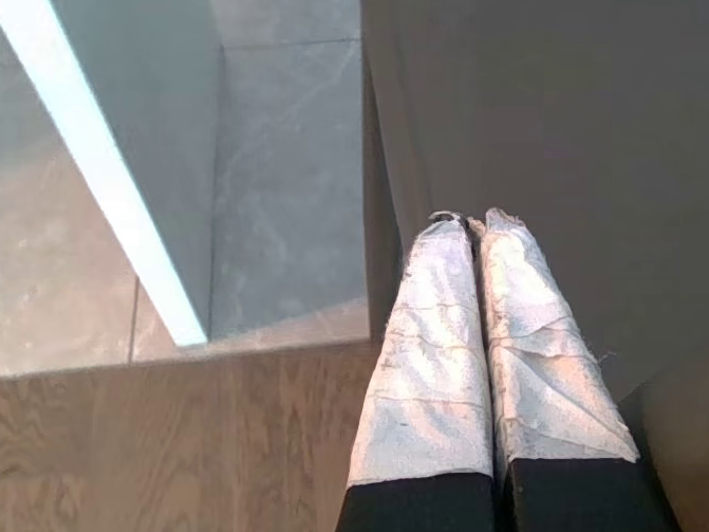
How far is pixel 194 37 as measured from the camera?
3.359 ft

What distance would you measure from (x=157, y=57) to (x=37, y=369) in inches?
16.77

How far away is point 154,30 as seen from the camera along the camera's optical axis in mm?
774

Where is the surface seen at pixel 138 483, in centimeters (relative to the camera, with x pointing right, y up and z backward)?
(-25.0, -25.5, -81.7)

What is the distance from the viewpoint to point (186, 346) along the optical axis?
3.011 ft

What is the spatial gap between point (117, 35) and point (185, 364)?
42.9cm

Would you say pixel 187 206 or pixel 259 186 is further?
pixel 259 186

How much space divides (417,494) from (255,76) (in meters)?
1.209

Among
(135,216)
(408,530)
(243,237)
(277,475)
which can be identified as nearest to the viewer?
(408,530)

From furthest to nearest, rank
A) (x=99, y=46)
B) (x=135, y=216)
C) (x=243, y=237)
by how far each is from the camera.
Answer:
(x=243, y=237) > (x=135, y=216) > (x=99, y=46)

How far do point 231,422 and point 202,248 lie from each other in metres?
0.236

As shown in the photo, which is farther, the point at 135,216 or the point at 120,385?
the point at 120,385

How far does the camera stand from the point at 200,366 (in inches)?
35.49

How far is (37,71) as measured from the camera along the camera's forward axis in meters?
0.536

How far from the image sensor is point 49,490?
0.816 m

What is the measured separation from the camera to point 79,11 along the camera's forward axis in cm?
53.8

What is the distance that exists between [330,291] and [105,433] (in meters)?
0.335

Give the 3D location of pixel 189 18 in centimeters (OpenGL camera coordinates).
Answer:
(-23.2, 35.3, -99.9)

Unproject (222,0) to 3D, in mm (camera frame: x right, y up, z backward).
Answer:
(-251, 510, -1344)

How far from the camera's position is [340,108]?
1.170 meters

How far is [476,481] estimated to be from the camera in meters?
0.078

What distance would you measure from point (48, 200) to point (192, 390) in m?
0.406

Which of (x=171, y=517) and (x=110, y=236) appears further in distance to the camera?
(x=110, y=236)
